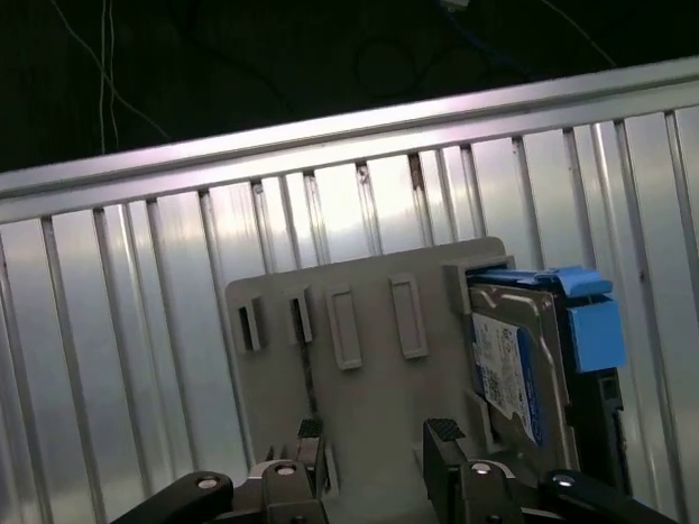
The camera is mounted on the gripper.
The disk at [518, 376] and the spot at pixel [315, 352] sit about 147 mm from each other.
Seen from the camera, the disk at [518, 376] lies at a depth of 227 mm.
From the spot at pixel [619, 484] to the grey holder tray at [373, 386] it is 173 mm.
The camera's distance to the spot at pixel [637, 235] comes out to 339 mm.
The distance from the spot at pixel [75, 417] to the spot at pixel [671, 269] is 465 mm.
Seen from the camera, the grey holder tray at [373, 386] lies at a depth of 324 mm.
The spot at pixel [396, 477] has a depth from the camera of 324 mm.
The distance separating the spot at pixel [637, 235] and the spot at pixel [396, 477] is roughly 259 mm.
